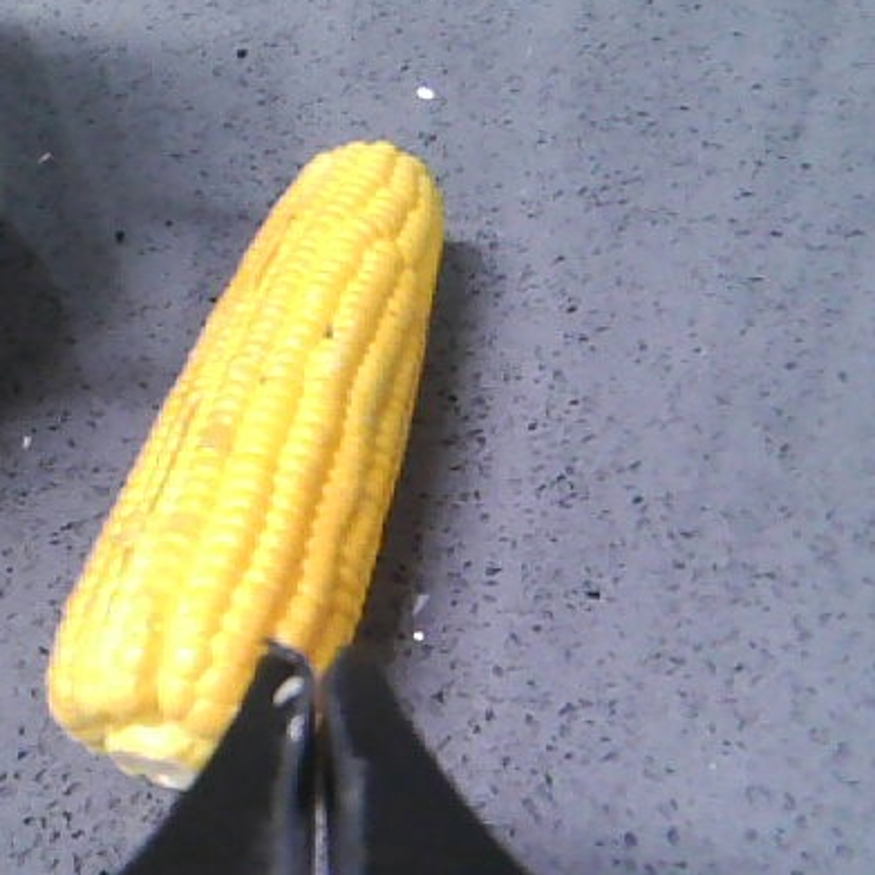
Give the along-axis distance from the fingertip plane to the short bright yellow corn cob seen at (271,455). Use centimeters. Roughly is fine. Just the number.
8
